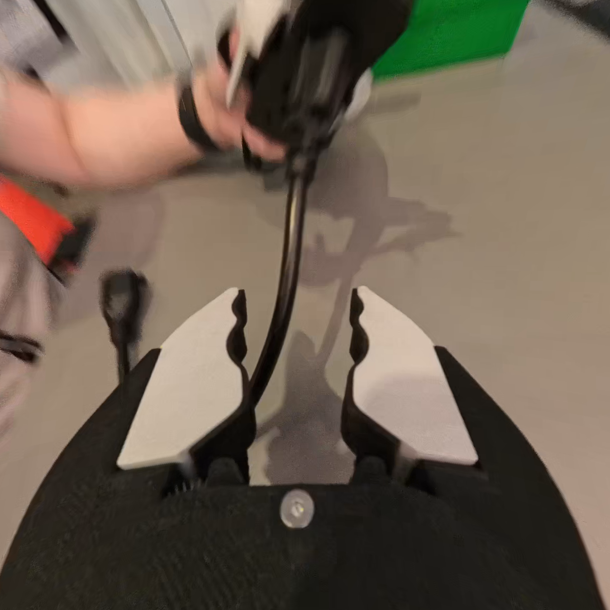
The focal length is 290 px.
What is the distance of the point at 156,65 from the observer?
7.342 ft

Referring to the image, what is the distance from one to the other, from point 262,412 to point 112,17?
295.2 centimetres

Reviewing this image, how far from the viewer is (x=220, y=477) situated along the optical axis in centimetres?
5.7

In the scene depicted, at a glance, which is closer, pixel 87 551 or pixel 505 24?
pixel 87 551

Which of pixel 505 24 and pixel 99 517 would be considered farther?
pixel 505 24

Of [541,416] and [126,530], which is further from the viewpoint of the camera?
[541,416]

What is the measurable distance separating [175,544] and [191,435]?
0.023m

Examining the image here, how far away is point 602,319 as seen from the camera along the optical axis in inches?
6.59

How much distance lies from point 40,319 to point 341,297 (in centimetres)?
33.0

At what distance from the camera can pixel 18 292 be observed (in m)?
0.299

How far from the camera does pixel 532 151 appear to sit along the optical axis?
0.245 m

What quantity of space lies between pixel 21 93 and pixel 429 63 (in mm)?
444

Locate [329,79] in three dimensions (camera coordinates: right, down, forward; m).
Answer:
(0.009, -0.086, 0.112)

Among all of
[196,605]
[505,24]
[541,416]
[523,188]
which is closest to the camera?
[196,605]

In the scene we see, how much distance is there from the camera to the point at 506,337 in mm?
175

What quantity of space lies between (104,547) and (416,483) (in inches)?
2.32

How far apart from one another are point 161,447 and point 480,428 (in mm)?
73

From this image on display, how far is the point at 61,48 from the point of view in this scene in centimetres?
68.3

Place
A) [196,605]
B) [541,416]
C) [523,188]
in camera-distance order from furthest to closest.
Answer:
[523,188] → [541,416] → [196,605]

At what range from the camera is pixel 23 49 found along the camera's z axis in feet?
2.098

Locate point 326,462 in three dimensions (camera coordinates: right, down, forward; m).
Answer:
(0.012, 0.091, 0.164)

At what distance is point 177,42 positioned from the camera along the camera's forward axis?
2.205m

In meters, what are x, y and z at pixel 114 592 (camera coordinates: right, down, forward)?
(-0.027, 0.041, 0.040)
